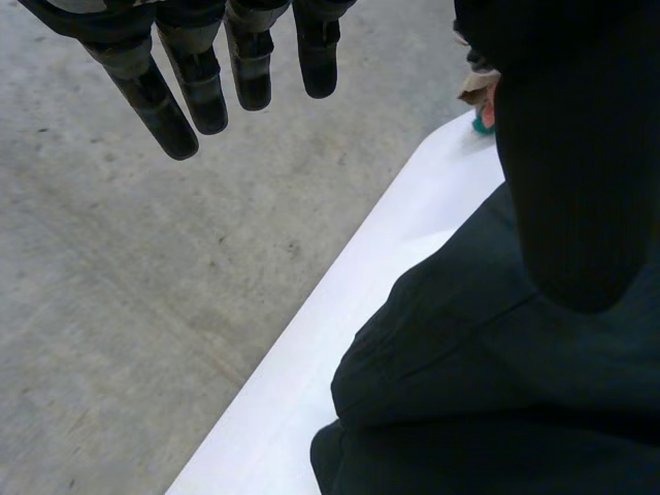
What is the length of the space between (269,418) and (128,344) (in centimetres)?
22.2

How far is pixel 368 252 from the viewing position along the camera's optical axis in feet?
2.044

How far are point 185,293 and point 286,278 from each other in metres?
0.163

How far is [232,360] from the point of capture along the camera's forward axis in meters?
0.606

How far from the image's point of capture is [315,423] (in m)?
0.390

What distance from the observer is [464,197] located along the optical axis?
0.509 meters

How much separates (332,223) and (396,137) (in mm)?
262

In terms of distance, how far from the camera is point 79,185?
53.0 cm

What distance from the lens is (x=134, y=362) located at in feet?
1.762

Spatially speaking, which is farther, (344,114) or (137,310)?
(344,114)

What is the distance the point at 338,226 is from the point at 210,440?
402 millimetres

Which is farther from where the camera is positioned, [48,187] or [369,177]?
[369,177]

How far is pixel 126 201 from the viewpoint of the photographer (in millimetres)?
558

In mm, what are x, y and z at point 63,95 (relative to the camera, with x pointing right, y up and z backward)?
(-355, 206, -532)

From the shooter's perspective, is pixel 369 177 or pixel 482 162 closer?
pixel 482 162

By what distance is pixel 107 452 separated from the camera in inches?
19.84

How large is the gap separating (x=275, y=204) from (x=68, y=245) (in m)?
0.303

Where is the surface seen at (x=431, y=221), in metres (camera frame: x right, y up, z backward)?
(0.132, 0.039, -0.532)

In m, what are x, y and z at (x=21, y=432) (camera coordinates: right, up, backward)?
(-0.358, -0.210, -0.464)

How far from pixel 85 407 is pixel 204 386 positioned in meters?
0.148

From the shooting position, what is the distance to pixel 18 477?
45.7cm
